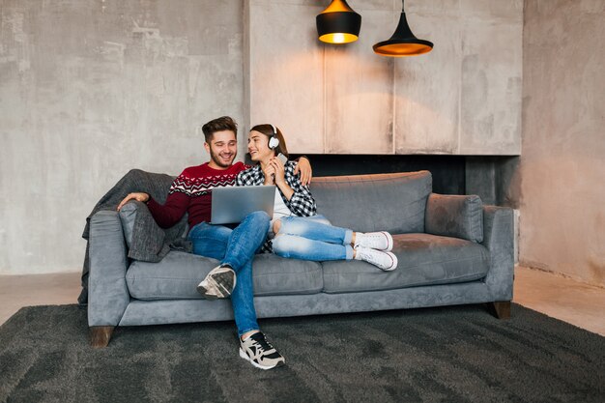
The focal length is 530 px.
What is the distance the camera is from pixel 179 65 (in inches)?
181

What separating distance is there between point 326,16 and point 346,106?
763 mm

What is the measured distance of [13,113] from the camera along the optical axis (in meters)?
4.36

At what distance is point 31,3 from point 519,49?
4.09 metres

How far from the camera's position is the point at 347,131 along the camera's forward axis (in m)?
4.35

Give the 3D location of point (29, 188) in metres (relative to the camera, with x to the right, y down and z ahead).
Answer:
(-2.25, -0.10, 4.41)

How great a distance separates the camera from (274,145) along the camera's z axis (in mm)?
2832

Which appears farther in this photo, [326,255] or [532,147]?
[532,147]

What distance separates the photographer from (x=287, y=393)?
5.87 feet

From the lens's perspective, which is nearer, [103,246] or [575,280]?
[103,246]

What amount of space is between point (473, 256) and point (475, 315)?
0.33 meters

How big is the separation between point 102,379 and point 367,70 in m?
3.22

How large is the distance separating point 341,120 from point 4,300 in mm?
2728

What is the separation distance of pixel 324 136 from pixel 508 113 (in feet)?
5.40

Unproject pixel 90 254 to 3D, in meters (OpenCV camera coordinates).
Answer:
(-0.95, 0.24, 2.38)

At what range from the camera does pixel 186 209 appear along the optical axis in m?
2.83

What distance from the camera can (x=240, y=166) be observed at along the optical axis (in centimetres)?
303

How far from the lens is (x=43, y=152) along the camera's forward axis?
4410 mm

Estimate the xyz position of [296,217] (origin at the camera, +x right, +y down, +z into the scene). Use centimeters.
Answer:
(-3, 8, 271)

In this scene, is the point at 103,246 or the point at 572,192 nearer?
the point at 103,246

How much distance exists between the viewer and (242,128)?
469 centimetres
